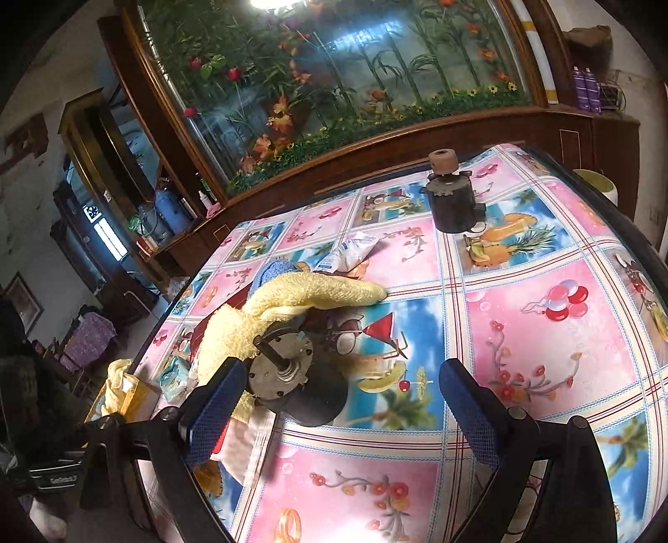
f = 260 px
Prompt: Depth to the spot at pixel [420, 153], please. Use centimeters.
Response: 100.4 cm

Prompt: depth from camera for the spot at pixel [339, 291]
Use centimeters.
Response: 22.2 cm

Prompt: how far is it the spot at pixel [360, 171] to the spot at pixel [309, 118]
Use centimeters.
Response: 38.1 cm

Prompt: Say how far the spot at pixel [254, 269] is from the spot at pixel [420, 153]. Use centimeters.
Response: 94.9 cm

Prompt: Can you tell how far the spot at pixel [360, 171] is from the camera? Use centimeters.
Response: 112.9 cm

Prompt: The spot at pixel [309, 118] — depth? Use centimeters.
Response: 105.7 cm

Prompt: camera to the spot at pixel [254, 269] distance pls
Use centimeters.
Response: 44.5 cm

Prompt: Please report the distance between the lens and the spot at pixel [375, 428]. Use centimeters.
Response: 16.2 cm

